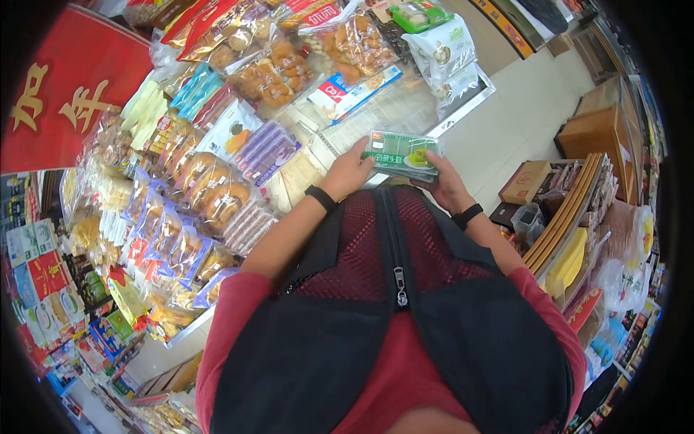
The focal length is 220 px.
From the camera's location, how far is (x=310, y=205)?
1.291ft

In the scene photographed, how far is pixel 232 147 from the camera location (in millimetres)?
489

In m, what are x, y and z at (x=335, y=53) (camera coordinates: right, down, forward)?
(0.002, -0.367, 0.415)

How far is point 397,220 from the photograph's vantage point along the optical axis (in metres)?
0.27

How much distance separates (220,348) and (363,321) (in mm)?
168

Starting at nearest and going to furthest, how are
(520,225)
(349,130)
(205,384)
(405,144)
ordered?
(205,384) → (405,144) → (349,130) → (520,225)

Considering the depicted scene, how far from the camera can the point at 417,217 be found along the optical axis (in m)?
0.27

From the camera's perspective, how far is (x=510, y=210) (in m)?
1.11

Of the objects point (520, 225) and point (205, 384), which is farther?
point (520, 225)

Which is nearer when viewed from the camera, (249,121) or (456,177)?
(456,177)

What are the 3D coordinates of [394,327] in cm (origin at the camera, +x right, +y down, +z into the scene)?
(5.1, 9.8, 16.8)

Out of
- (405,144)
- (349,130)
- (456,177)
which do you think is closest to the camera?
(456,177)

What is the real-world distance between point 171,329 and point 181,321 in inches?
3.30

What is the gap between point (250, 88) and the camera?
47.8 cm

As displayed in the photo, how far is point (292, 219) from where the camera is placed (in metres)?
0.39

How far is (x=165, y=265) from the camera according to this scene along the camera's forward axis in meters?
0.47

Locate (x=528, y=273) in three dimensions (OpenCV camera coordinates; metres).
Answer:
(0.308, 0.095, 0.241)

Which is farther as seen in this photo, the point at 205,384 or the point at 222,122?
the point at 222,122

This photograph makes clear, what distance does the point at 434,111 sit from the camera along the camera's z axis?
0.52 meters

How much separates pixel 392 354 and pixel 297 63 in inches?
22.50

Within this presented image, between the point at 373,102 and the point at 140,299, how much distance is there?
0.99m

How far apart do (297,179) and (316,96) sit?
220 millimetres

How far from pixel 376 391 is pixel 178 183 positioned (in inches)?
24.75
